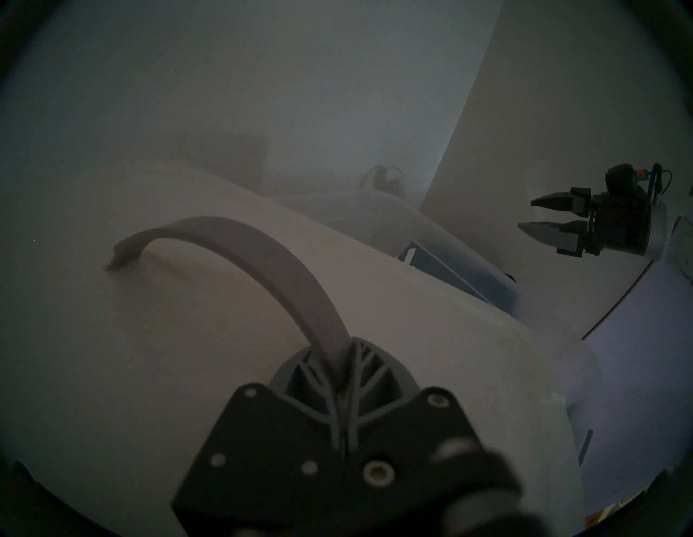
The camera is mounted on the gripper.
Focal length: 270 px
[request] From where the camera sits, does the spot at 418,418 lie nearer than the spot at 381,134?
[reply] yep
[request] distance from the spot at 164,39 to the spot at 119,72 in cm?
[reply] 6.8 cm
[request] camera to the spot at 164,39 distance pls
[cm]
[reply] 24.5 cm
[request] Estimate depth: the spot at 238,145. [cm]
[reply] 39.3 cm
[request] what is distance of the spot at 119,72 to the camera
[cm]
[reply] 23.9 cm
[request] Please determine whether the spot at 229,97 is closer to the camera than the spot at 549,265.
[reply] yep
